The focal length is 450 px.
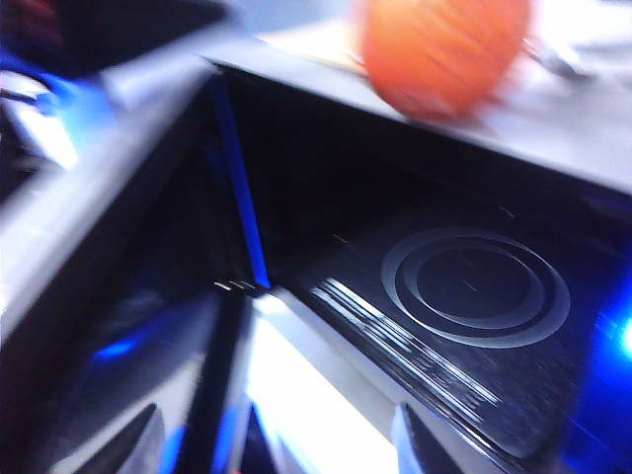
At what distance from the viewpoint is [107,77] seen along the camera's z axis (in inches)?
9.10

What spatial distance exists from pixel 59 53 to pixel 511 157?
0.209 meters

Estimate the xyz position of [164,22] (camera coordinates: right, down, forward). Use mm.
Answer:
(-78, -106, 225)

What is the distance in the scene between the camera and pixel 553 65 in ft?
0.827

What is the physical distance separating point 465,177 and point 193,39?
0.154 m

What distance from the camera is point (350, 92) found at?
0.255m

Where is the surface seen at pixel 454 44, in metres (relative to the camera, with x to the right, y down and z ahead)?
(0.049, -0.071, 0.167)

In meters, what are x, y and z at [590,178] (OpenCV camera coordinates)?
(0.096, -0.021, 0.162)

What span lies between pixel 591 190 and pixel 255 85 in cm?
22.0

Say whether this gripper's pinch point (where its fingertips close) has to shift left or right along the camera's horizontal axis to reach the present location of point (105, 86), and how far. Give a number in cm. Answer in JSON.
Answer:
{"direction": "left", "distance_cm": 10.7}

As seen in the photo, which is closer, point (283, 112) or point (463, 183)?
point (463, 183)

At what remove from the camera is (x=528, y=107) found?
21.6 cm

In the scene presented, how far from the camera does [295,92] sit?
0.913 ft

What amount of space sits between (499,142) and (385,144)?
0.209 feet

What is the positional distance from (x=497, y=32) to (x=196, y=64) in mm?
220

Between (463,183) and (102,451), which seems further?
(463,183)

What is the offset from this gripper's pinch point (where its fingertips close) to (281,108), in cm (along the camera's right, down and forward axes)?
(-1.8, -12.2, 20.4)

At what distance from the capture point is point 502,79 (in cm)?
17.8

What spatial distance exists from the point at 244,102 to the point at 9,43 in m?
0.151

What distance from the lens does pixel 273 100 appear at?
11.92 inches

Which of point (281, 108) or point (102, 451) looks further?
point (281, 108)

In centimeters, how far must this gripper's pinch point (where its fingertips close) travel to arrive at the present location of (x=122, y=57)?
20.5

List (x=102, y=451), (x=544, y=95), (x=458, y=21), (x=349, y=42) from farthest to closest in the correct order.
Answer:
1. (x=349, y=42)
2. (x=544, y=95)
3. (x=458, y=21)
4. (x=102, y=451)

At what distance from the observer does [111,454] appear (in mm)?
83

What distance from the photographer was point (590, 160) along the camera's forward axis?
0.561ft

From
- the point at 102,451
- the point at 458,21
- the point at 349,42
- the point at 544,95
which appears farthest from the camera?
the point at 349,42
